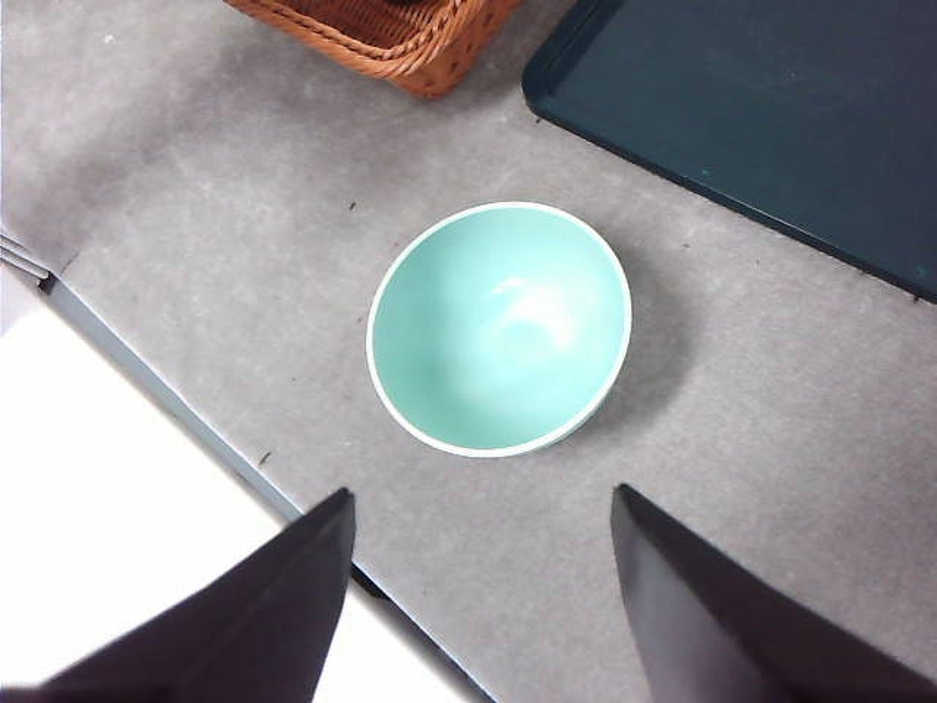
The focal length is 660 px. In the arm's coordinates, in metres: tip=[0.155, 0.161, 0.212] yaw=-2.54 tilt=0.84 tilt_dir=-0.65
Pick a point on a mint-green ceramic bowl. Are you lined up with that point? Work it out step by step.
Mint-green ceramic bowl: at (499, 322)
Where the gripper would land if it went straight down: (621, 587)
Gap right in the image ≈ -0.051 m
Gap up in the image ≈ 0.130 m
Image right, in the arm's axes = (cos(yaw), sin(yaw)) = (cos(-2.54), sin(-2.54)) = (-0.824, -0.566)
Image up, in the arm's axes = (-sin(yaw), cos(yaw)) = (0.566, -0.824)
Move = gap right * image right + gap up * image up = -0.051 * (-0.824, -0.566) + 0.130 * (0.566, -0.824) = (0.116, -0.078) m
Goal = tip + move = (0.155, 0.161) + (0.116, -0.078) = (0.271, 0.083) m
Length of the move = sqrt(0.116^2 + (-0.078)^2) = 0.140 m
Lined up (within 0.02 m)? 0.140 >= 0.02, so no
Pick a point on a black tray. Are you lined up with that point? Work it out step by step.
Black tray: at (788, 110)
Where the gripper would land if it went straight down: (621, 587)
Gap right in the image ≈ 0.103 m
Gap up in the image ≈ 0.228 m
Image right, in the arm's axes = (cos(yaw), sin(yaw)) = (cos(-2.54), sin(-2.54)) = (-0.824, -0.566)
Image up, in the arm's axes = (-sin(yaw), cos(yaw)) = (0.566, -0.824)
Move = gap right * image right + gap up * image up = 0.103 * (-0.824, -0.566) + 0.228 * (0.566, -0.824) = (0.044, -0.246) m
Goal = tip + move = (0.155, 0.161) + (0.044, -0.246) = (0.199, -0.085) m
Length of the move = sqrt(0.044^2 + (-0.246)^2) = 0.250 m
Lined up (within 0.02 m)? 0.250 >= 0.02, so no
